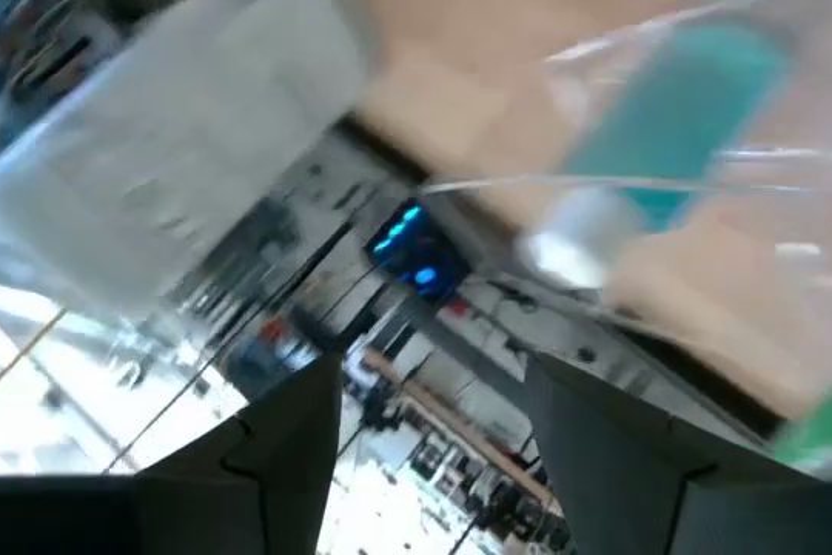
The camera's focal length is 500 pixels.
Query: If each half of the frame held a separate inventory, which half's inventory, left or right, would be missing the white cap at [570, 247]? Format: JSON
Result: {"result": "left"}
Query: Which thirds line would the teal-blue tube have to cross the centre of the frame to reach: right or left? Format: JSON
Result: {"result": "left"}
Query: With y measured downward from the top of the image, whose center has the higher y number, the teal-blue tube or the white cap at [570, 247]? Format: JSON
Result: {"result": "the white cap"}
Query: If y grows downward from the top of the photo, does the white cap at [570, 247] have a smaller y than the teal-blue tube? Format: JSON
Result: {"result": "no"}
